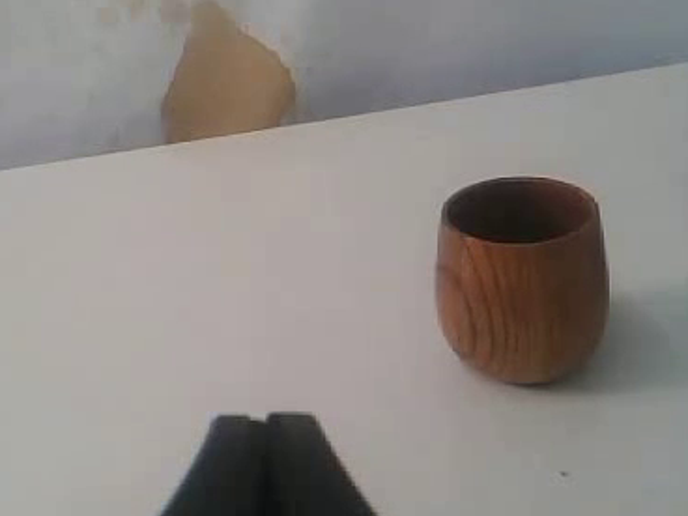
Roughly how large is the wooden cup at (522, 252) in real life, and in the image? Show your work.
Actual size ~ 9.3 cm
Endpoints: (522, 178), (522, 384)
Size in the image = 384 - 178 = 206 px
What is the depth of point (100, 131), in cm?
76.3
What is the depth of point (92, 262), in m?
0.57
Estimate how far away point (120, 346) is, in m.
0.49
